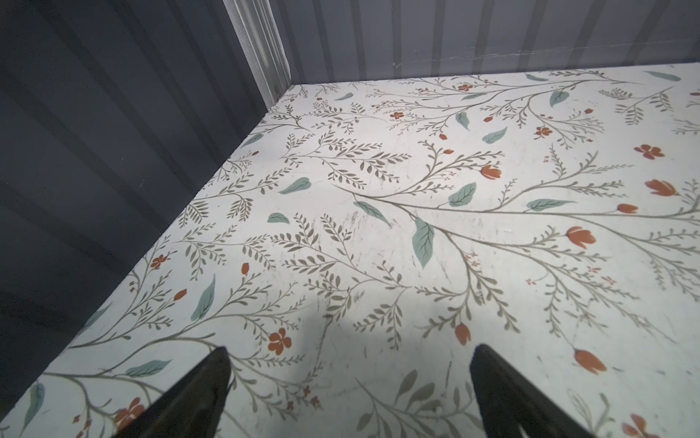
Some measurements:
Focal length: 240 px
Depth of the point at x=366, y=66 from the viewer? 0.394 metres, roughly.
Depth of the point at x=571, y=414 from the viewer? 0.110 metres, roughly.
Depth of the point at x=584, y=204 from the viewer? 0.174 metres, roughly.
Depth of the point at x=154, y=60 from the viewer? 0.259 metres, roughly.
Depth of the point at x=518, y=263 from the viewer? 0.156 metres, roughly.
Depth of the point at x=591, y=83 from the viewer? 0.263 metres, roughly.
